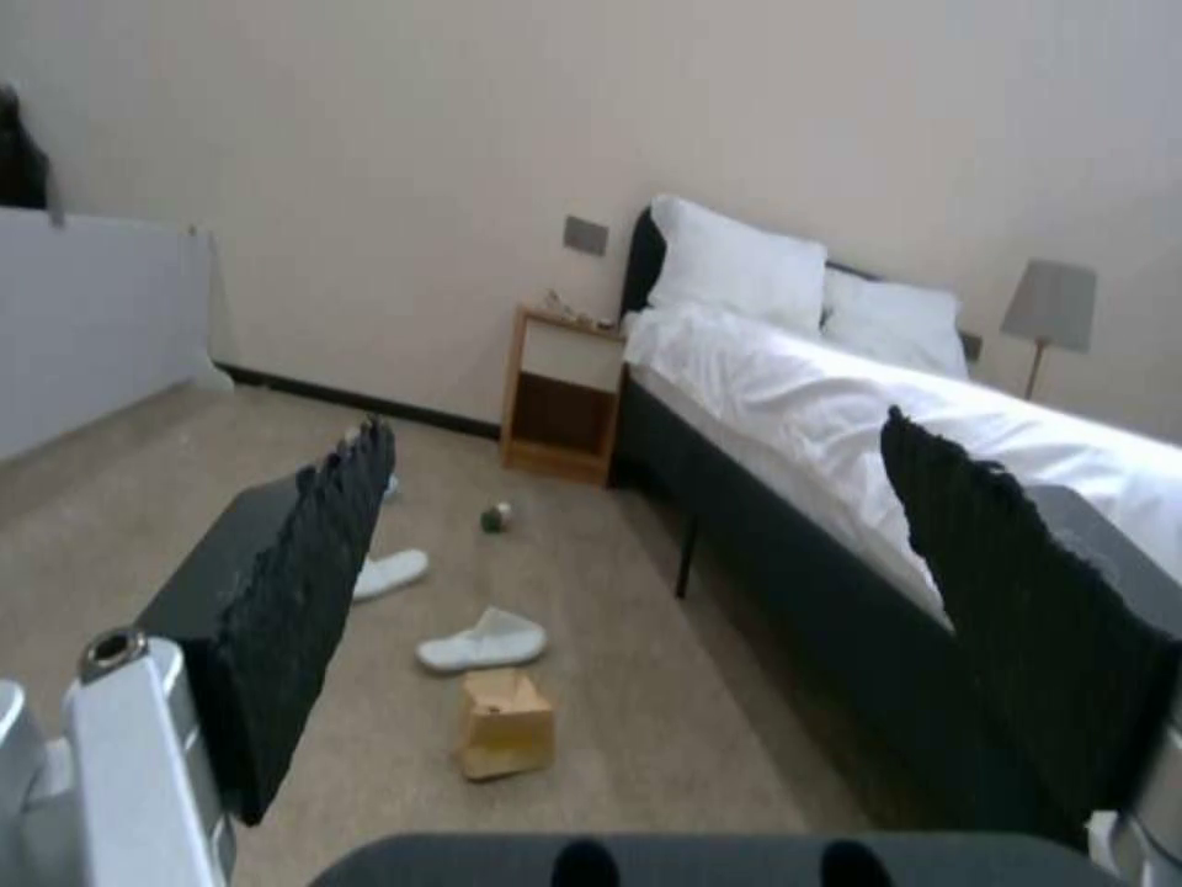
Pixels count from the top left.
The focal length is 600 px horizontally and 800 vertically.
the brown paper carton measured width	0.138 meters
farther one between the brown paper carton and the white slipper near x=502, y=638	The white slipper
true distance the brown paper carton near x=506, y=734 to the white slipper near x=502, y=638	0.280 meters
